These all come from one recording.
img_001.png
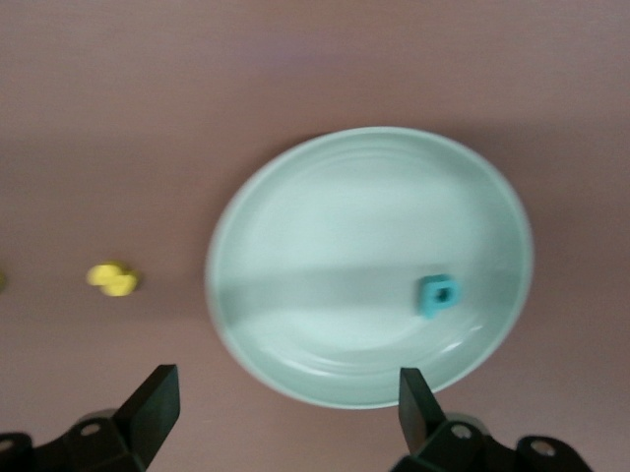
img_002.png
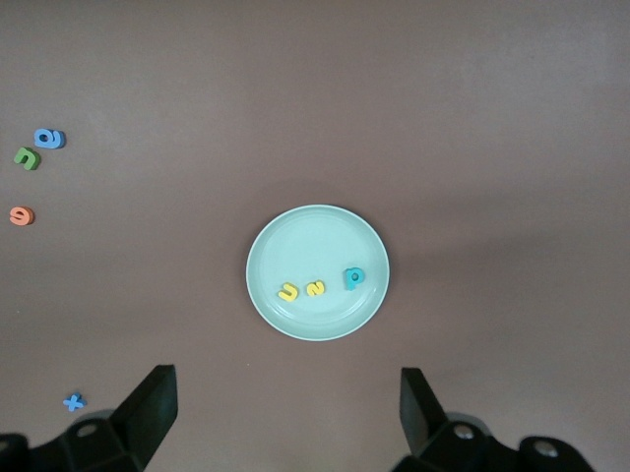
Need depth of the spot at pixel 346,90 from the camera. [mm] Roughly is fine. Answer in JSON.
{"answer_mm": 496}

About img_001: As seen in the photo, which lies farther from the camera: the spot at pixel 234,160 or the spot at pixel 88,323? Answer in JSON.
{"answer": "spot at pixel 88,323"}

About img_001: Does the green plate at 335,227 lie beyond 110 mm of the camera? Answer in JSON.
{"answer": true}

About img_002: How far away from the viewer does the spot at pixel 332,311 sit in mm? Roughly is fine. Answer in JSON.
{"answer_mm": 564}

